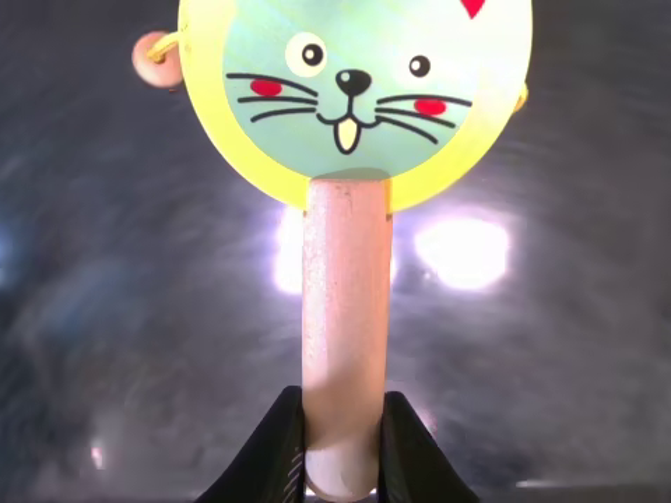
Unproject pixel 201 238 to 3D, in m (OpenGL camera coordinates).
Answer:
(-0.074, 0.007, -0.255)

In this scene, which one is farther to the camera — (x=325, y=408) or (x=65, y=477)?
(x=65, y=477)

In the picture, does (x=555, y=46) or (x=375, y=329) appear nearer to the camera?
(x=375, y=329)

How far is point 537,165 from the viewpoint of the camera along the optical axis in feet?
0.759

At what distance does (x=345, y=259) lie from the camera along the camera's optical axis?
76 millimetres

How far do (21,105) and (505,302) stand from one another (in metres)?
0.277

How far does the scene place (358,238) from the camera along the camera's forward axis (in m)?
0.075

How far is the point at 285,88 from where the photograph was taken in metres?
0.072

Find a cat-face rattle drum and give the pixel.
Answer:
(351, 98)

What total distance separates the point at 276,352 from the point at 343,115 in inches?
8.69

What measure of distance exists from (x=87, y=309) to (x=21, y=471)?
145mm

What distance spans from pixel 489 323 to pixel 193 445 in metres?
0.204

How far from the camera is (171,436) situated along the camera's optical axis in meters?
0.298

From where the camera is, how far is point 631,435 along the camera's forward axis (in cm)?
26.6

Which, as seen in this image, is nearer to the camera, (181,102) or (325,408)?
(325,408)

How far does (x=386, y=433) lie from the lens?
0.254 feet

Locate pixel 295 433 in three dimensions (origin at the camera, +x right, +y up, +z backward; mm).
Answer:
(-7, -30, -76)

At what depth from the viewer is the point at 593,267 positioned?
244 mm
